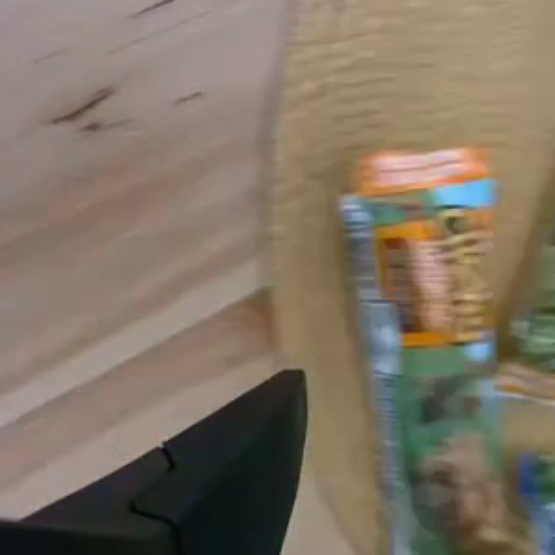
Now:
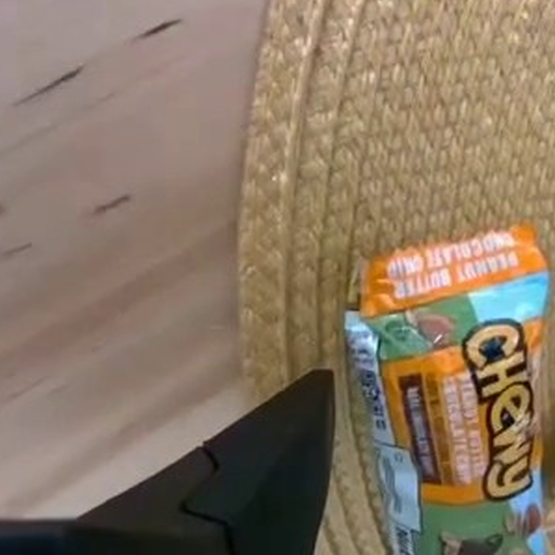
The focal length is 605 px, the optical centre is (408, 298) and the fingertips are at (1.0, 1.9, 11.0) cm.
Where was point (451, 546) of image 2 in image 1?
[423, 386]
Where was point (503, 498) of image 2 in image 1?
[461, 343]
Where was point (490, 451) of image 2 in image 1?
[451, 303]
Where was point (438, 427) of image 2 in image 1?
[412, 280]
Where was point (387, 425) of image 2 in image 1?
[374, 282]
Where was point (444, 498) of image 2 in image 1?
[416, 342]
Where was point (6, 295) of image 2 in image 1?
[106, 157]
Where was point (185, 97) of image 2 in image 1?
[245, 21]
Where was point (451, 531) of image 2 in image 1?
[423, 373]
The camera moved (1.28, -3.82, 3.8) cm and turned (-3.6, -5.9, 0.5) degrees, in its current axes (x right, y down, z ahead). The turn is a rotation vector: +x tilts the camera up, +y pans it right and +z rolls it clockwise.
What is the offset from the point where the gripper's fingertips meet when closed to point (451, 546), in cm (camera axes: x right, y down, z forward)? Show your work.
Same point in image 1: (423, 386)
Lens distortion: small
Without the rotation = (423, 386) rotated by (3.6, 5.9, -0.5) degrees = (486, 348)
Disparity in y = 348 - 546 = -198 px
Pixels from centre = 348 - 298 = 50 px
Depth = (focal length * move down - pixels from centre * move ahead) / disparity = (605 * (-3.82) - 50 * 3.8) / (-198) = (-2311.1 - 190) / (-198) = -2501.1 / (-198) = 12.6 cm
Right of the camera = (x - centre x) * depth / focal length = (451 - 408) * 12.6 / 605 = 0.9 cm
Down from the camera = (y - centre y) * depth / focal length = (546 - 298) * 12.6 / 605 = 5.2 cm
Offset = (right, down, depth) - fingertips = (0.9, 5.2, 12.6) - (1.0, 1.9, 11.0) = (-0.1, 3.3, 1.6) cm
Would the fingertips close on that exact spot? no
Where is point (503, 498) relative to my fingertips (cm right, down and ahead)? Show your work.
Same point in image 1: (461, 343)
Lens distortion: small
Without the rotation = (461, 343) rotated by (3.6, 5.9, -0.5) degrees = (525, 305)
Disparity in y = 305 - 498 = -193 px
Pixels from centre = 305 - 298 = 7 px
Depth = (focal length * move down - pixels from centre * move ahead) / disparity = (605 * (-3.82) - 7 * 3.8) / (-193) = (-2311.1 - 26.6) / (-193) = -2337.7 / (-193) = 12.1 cm
Right of the camera = (x - centre x) * depth / focal length = (503 - 408) * 12.1 / 605 = 1.9 cm
Down from the camera = (y - centre y) * depth / focal length = (498 - 298) * 12.1 / 605 = 4.0 cm
Offset = (right, down, depth) - fingertips = (1.9, 4.0, 12.1) - (1.0, 1.9, 11.0) = (0.9, 2.1, 1.1) cm
Would the fingertips close on that exact spot? no
